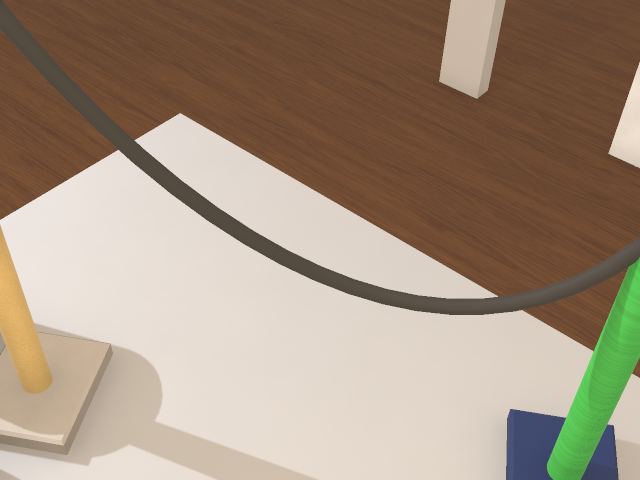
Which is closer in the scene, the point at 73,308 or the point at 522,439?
the point at 522,439

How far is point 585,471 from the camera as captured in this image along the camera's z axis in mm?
492

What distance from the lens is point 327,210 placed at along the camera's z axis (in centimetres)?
67.3

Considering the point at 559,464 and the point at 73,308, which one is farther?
the point at 73,308

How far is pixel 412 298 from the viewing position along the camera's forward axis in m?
0.410

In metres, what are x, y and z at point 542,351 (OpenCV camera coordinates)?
(0.155, 0.078, 0.574)

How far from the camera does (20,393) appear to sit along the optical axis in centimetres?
52.2

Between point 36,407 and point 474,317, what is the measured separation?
0.304 meters

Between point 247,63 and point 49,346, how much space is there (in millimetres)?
1619

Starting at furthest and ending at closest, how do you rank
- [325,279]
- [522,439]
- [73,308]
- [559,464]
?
[73,308] > [522,439] > [559,464] > [325,279]

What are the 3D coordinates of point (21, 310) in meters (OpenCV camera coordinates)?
(-0.171, 0.040, 0.473)

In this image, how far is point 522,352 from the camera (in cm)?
57.3

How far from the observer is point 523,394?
0.548 m

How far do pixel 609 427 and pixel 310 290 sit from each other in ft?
0.739

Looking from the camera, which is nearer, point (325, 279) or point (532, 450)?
point (325, 279)

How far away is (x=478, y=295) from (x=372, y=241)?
0.094 metres

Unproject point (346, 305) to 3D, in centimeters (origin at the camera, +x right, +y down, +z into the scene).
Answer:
(1.9, 4.8, 60.0)

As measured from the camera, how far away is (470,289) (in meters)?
0.615

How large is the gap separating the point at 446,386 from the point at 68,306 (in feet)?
0.898

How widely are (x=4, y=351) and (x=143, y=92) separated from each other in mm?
1515

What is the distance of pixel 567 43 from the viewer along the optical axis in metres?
2.189

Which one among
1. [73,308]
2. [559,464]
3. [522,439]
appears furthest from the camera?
[73,308]

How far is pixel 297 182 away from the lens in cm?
69.7
